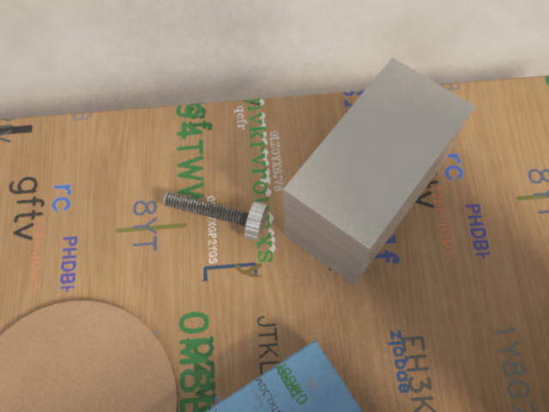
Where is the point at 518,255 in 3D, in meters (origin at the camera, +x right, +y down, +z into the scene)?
(0.122, 0.025, 0.285)

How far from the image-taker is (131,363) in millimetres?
267

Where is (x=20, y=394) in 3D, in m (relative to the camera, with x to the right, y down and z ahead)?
(-0.118, 0.087, 0.264)

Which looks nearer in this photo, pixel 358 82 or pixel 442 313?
pixel 442 313

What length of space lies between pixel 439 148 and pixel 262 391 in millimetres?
127

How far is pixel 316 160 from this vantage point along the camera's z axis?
0.241m

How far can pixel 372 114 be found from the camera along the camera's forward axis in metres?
0.248

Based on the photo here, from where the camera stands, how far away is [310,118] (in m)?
0.317

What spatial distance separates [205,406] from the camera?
263mm

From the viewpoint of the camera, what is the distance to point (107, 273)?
11.34 inches

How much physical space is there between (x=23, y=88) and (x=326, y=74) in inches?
8.13

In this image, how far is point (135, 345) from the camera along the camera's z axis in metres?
0.270

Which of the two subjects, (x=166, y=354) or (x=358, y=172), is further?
(x=166, y=354)

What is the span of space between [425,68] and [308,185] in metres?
0.205

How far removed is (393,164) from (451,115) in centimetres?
3.5

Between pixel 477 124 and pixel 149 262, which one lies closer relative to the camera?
pixel 149 262

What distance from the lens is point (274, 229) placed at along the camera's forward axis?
11.57 inches
